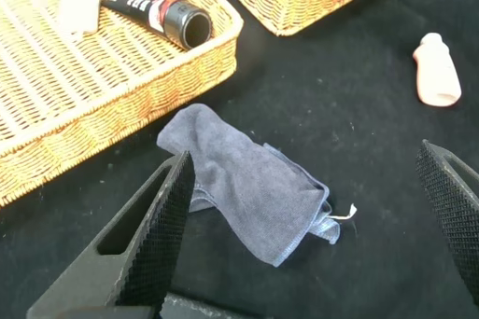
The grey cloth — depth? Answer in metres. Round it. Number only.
0.26
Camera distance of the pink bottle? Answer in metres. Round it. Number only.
0.39
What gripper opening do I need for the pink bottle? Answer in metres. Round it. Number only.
0.05
